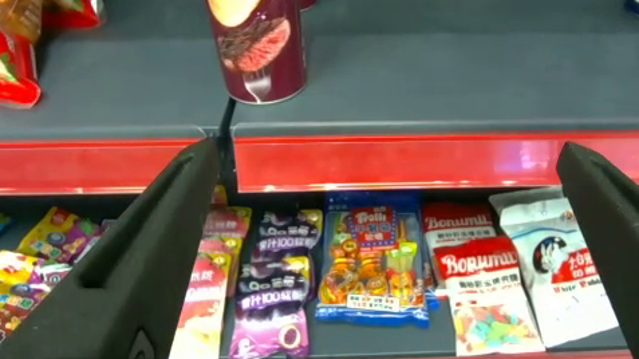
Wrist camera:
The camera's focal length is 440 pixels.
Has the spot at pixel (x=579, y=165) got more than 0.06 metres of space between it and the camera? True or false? true
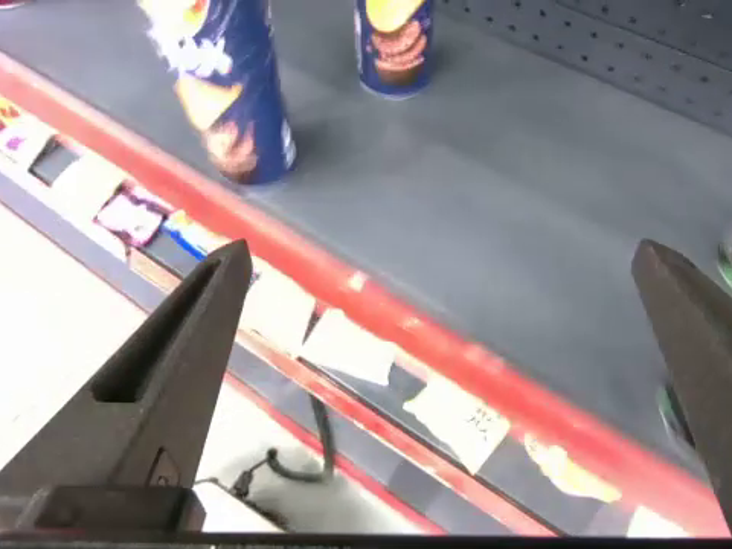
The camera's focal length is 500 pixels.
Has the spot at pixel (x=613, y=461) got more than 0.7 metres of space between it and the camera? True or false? false
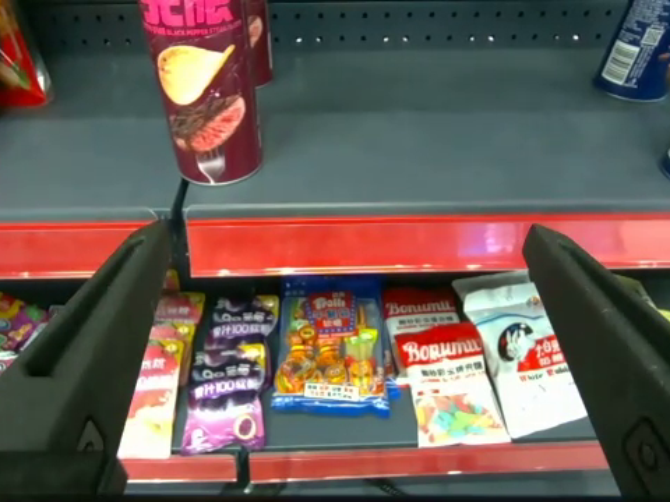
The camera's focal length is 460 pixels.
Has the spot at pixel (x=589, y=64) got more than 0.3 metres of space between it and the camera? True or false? true
